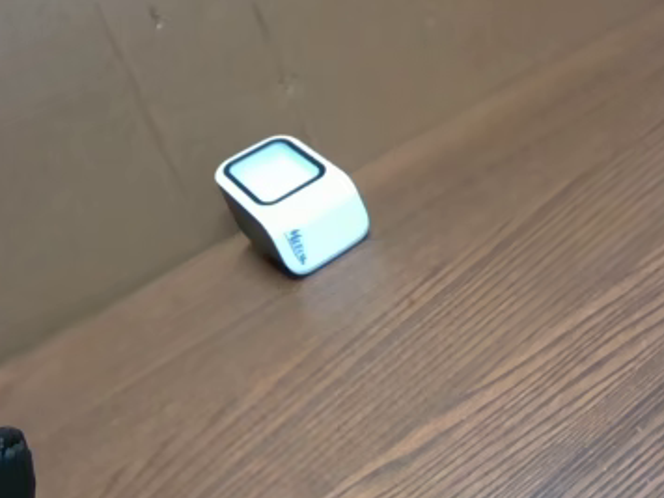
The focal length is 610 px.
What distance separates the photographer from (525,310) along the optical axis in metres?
0.387

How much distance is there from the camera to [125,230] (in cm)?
61.5

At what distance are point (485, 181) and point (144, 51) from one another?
345 millimetres

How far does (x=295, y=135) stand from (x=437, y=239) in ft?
0.784

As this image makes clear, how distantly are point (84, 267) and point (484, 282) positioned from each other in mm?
397

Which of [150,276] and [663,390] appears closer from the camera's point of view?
[663,390]

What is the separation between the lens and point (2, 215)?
1.847ft

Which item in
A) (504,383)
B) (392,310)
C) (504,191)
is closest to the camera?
(504,383)

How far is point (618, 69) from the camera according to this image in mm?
690

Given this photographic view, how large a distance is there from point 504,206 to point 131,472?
349mm

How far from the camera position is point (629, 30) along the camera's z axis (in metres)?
0.795

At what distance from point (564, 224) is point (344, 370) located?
203 mm

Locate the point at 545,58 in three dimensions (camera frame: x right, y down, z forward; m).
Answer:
(0.282, -0.251, 0.794)

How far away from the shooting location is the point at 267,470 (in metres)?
0.346

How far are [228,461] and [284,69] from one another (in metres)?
0.423

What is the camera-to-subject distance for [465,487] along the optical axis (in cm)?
29.1

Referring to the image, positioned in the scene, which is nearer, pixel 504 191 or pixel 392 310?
pixel 392 310

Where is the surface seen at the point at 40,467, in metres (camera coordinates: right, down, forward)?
(-0.204, 0.152, 0.423)

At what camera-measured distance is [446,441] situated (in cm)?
31.9

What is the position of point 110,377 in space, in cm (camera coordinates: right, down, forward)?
(-18.0, 10.5, 49.5)

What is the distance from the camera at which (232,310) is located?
519 millimetres

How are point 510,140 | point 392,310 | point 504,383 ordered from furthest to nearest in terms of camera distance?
point 510,140, point 392,310, point 504,383
